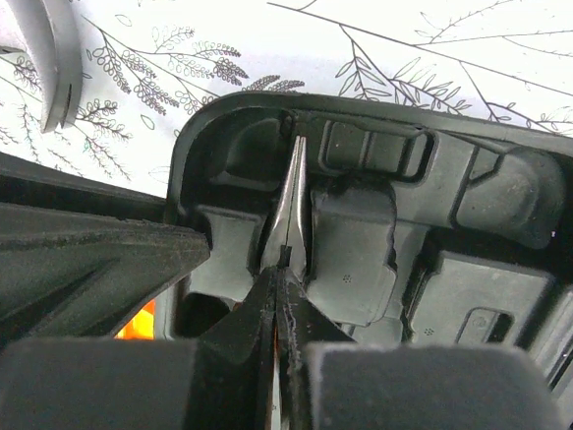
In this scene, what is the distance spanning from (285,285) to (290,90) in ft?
0.238

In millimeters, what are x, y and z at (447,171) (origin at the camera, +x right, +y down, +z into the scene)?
(59, -16, 141)

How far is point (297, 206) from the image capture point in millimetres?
132

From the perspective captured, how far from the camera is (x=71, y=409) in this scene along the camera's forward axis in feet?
0.096

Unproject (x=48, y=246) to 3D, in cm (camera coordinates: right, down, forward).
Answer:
(-5.8, 0.8, 9.3)

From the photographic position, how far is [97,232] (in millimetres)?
101

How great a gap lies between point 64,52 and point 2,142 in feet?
0.195

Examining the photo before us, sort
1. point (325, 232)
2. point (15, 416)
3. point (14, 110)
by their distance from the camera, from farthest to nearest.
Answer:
point (14, 110) > point (325, 232) > point (15, 416)

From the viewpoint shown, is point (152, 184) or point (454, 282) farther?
point (152, 184)

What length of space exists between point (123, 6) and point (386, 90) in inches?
3.93

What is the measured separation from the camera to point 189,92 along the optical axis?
0.488ft

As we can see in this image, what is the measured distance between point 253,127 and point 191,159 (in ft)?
0.095

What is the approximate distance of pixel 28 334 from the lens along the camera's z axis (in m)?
0.096

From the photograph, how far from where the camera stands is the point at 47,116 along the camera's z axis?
14.1cm

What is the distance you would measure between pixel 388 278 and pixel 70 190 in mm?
109

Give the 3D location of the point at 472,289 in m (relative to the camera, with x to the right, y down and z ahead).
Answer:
(0.067, 0.027, 0.138)

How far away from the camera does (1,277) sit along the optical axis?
0.090 metres

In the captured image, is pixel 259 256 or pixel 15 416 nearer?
pixel 15 416

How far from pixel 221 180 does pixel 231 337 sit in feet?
0.264

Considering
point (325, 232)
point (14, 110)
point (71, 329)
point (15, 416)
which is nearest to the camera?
point (15, 416)

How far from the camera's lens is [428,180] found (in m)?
0.143

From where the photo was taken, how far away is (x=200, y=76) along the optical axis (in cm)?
14.6

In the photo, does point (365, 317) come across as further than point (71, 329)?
Yes
